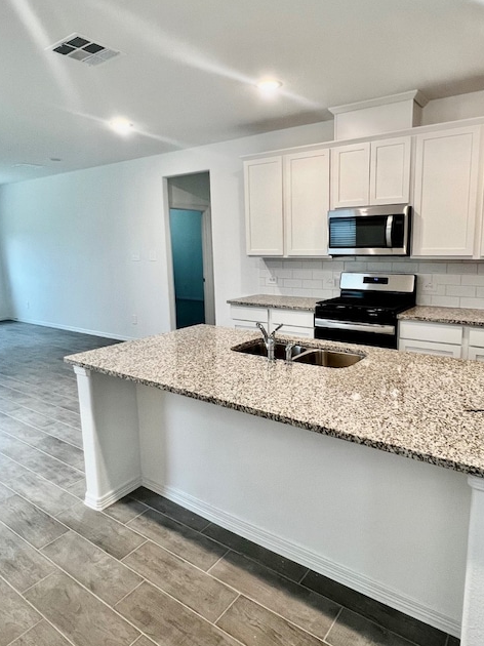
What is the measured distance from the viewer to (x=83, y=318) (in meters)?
7.15

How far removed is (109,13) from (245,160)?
7.34 feet

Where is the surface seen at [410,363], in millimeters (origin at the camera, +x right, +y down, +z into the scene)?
(823, 194, 1968)

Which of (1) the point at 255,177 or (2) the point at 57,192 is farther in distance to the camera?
(2) the point at 57,192

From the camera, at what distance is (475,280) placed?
3388mm

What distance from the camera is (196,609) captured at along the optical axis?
5.75 ft

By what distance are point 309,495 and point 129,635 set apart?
87cm

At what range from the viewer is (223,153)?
4.82 m

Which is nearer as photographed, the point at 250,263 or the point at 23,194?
the point at 250,263

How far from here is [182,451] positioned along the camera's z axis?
238 centimetres

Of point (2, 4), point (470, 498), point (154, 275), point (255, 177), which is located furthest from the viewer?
point (154, 275)

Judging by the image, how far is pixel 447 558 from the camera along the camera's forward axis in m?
1.50

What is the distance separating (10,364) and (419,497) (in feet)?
17.8

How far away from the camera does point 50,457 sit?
10.1 ft

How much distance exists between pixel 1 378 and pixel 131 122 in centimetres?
323

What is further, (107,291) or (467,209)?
(107,291)

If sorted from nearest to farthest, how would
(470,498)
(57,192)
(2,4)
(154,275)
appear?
1. (470,498)
2. (2,4)
3. (154,275)
4. (57,192)

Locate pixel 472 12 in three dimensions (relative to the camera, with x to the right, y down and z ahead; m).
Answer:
(1.19, -1.61, 2.02)

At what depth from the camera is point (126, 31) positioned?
7.45 ft

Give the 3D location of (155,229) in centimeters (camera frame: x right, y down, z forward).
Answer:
(-117, -129, 567)

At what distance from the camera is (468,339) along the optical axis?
2.99m

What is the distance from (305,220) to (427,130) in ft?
4.17

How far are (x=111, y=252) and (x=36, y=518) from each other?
4.58 metres
